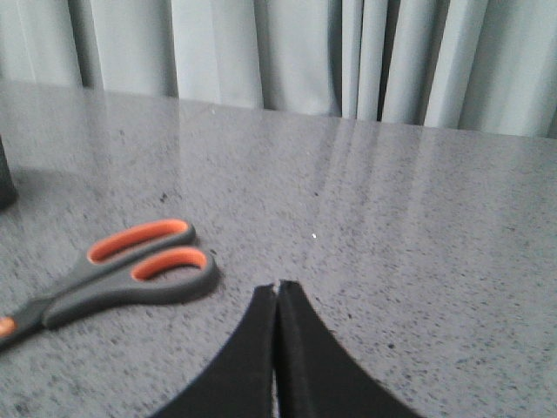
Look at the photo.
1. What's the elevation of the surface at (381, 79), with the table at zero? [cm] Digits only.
4.7
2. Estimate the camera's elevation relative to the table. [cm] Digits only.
16.2
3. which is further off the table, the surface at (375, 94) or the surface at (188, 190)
surface at (375, 94)
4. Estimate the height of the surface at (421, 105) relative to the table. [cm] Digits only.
1.7
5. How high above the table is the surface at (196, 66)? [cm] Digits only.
4.8
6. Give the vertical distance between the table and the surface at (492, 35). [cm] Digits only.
11.5
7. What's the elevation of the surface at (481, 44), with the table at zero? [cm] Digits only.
10.3
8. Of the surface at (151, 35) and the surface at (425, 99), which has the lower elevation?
surface at (425, 99)
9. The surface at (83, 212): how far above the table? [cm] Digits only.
0.0
